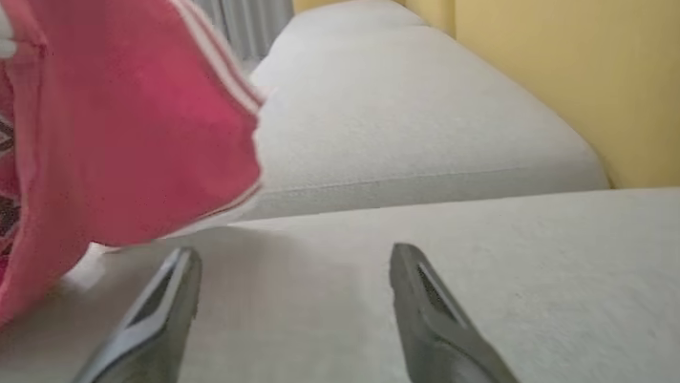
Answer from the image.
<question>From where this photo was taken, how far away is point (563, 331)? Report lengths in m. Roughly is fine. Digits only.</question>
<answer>0.24</answer>
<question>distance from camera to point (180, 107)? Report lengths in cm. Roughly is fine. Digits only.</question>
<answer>26</answer>
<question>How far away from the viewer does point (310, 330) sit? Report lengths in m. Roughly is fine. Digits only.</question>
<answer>0.25</answer>
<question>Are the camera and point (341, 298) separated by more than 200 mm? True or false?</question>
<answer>True.</answer>
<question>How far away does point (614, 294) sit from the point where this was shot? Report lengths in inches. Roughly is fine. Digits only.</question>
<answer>11</answer>
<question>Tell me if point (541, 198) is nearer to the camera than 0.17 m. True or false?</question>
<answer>False.</answer>
